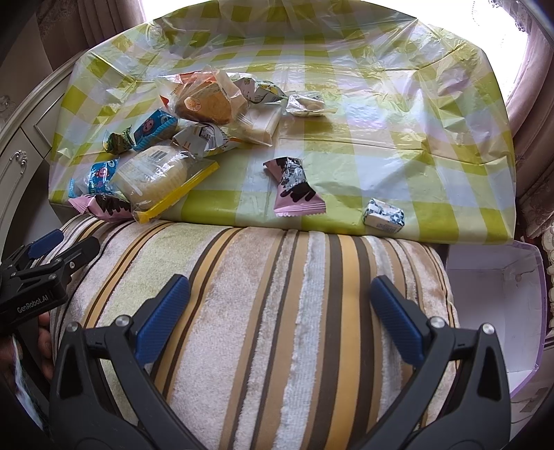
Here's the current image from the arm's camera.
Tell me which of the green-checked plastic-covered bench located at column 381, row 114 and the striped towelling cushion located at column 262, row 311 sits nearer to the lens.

The striped towelling cushion.

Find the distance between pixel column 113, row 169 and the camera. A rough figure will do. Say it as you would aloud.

Two hundred five millimetres.

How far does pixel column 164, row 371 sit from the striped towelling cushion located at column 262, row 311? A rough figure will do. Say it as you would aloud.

Sixty-two millimetres.

